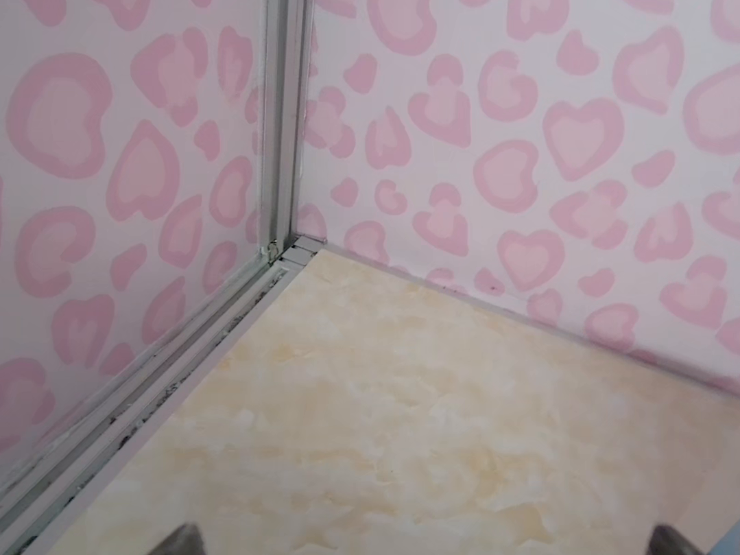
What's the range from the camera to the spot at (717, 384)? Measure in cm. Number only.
48.1
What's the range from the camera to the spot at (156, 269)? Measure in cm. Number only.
42.8
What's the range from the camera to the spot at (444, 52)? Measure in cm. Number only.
44.0
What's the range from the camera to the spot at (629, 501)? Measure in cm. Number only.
33.7
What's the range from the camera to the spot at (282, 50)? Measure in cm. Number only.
46.8
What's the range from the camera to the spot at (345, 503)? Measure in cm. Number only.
31.0
